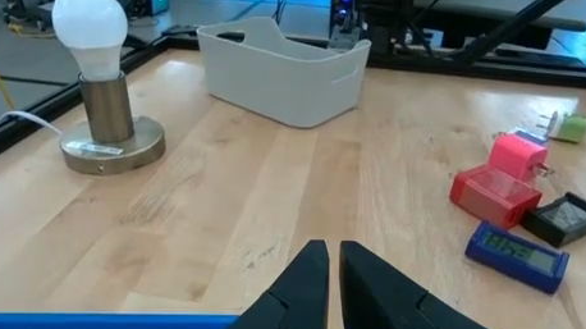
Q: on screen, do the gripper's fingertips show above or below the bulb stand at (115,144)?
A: below
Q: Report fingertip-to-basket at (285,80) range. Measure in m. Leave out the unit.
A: 0.379
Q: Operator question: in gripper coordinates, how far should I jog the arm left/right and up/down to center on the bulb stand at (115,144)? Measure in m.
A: left by 0.184 / down by 0.046
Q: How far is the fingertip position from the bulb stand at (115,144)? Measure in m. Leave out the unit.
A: 0.348
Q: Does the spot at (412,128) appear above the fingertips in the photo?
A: yes
